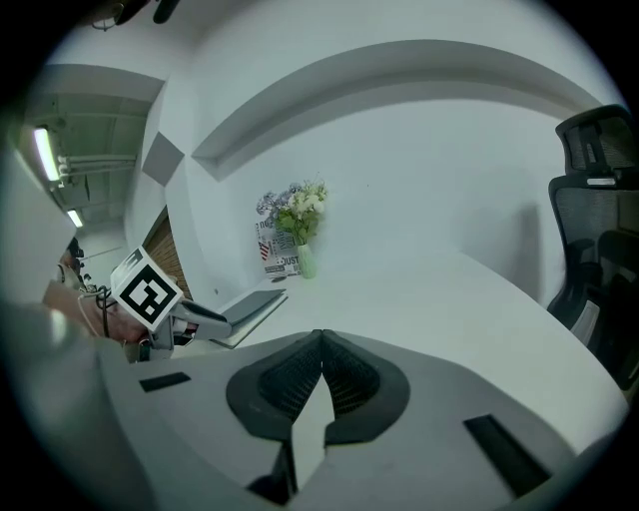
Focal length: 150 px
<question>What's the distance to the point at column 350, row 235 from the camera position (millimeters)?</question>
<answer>556 mm</answer>
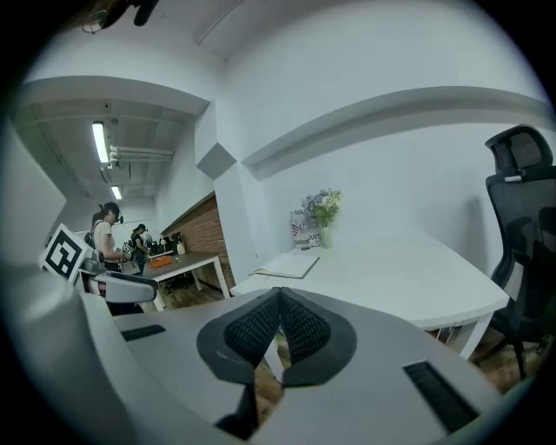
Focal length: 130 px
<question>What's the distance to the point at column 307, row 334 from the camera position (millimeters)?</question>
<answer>70 mm</answer>
